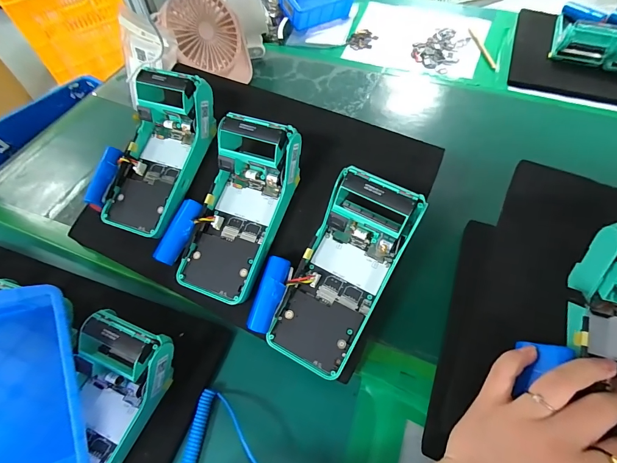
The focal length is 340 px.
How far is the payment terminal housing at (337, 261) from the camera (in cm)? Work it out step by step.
Opposite edges: (387, 181), (297, 363)
Real size ≈ 18.2 cm
Size in pixels = √((387 − 297)² + (363 − 181)²) = 203 px
Depth = focal length × real size ÷ size in pixels = 340 × 18.2 ÷ 203 = 30.5 cm
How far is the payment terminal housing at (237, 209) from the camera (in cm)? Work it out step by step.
Opposite edges: (270, 121), (218, 301)
Real size ≈ 18.2 cm
Size in pixels = √((270 − 218)² + (301 − 121)²) = 187 px
Depth = focal length × real size ÷ size in pixels = 340 × 18.2 ÷ 187 = 33.1 cm
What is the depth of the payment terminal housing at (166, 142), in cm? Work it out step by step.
Opposite edges: (184, 73), (141, 236)
Real size ≈ 18.2 cm
Size in pixels = √((184 − 141)² + (236 − 73)²) = 169 px
Depth = focal length × real size ÷ size in pixels = 340 × 18.2 ÷ 169 = 36.6 cm
